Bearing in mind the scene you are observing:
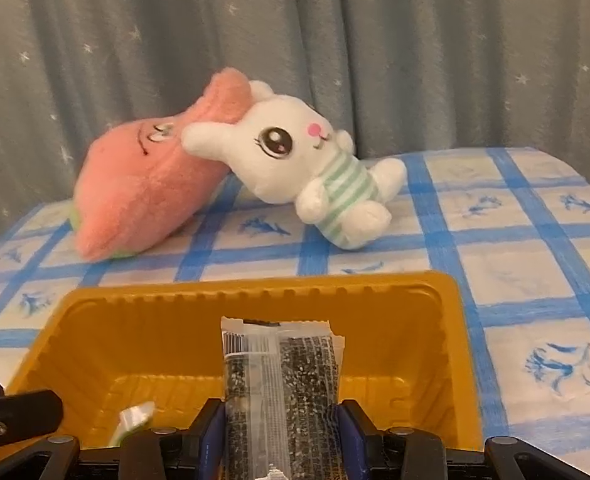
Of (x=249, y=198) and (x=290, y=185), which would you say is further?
(x=249, y=198)

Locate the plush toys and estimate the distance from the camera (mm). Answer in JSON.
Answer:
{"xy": [284, 159], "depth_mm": 382}

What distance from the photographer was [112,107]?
0.658 meters

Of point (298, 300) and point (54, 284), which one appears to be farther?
point (54, 284)

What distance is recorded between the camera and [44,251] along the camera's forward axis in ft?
1.789

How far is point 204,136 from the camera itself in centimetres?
39.1

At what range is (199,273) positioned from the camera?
441 millimetres

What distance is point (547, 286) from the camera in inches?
13.53

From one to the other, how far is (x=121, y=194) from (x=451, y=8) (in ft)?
1.522

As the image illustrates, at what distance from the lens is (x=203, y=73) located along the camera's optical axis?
2.275ft

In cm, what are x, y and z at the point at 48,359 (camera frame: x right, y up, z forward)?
(-16.5, -7.6, 27.5)

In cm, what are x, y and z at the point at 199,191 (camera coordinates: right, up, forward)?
(-9.4, 4.9, 46.0)

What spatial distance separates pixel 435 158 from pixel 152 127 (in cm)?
34.7

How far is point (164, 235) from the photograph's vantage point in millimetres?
478

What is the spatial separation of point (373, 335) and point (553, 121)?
537 mm

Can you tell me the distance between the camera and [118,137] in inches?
17.78

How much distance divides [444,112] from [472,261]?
269 millimetres

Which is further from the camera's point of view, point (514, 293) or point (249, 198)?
point (249, 198)
